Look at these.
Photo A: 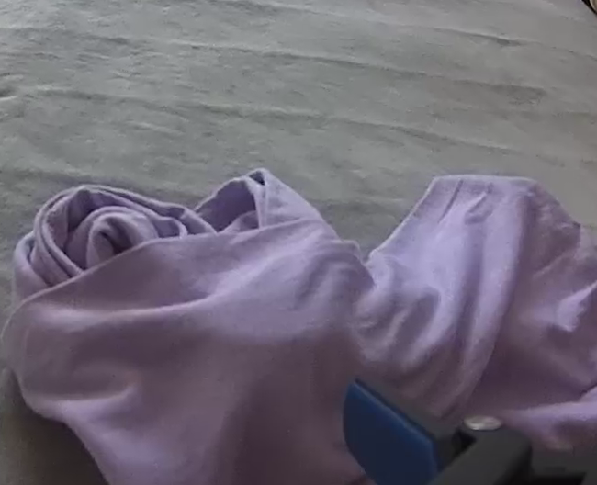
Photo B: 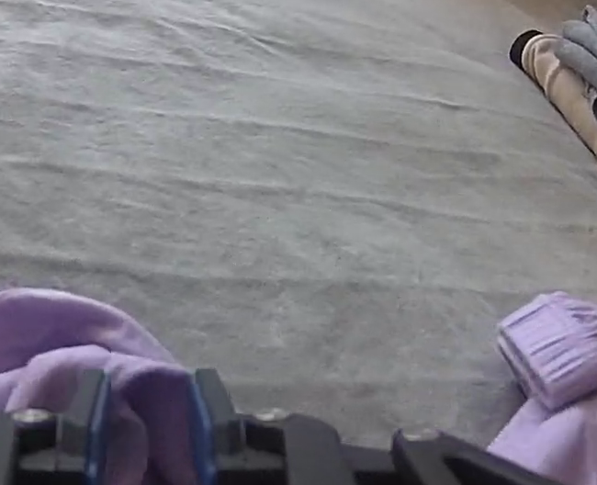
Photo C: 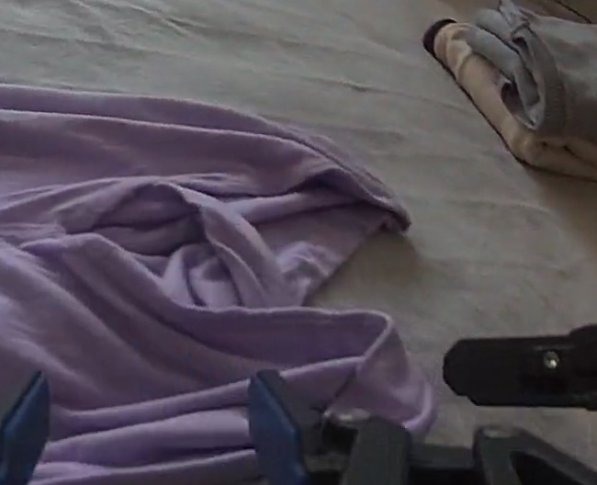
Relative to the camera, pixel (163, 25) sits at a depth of 18 inches.
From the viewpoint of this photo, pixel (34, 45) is 15 inches away.
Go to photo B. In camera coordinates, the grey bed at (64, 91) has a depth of 13 inches.
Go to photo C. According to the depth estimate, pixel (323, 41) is 21 inches from the camera.
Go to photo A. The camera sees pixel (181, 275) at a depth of 7 inches.
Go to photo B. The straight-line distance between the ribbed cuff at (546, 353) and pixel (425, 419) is 2 inches.
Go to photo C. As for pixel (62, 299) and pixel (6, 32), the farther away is pixel (6, 32).
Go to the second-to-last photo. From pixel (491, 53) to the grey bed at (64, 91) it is 16 inches.
